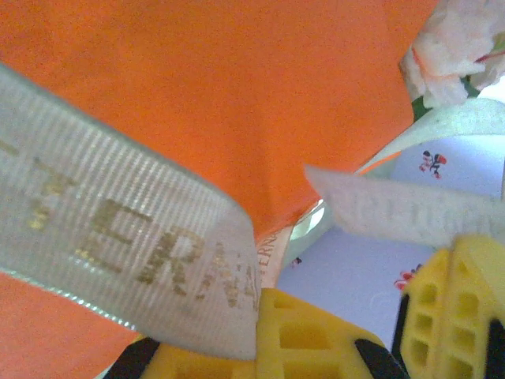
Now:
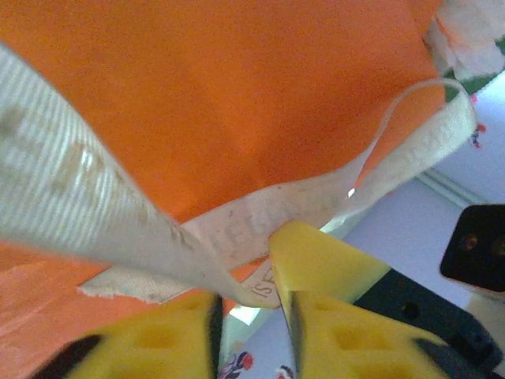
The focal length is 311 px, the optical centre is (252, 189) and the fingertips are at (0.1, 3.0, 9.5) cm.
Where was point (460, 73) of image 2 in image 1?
[428, 101]
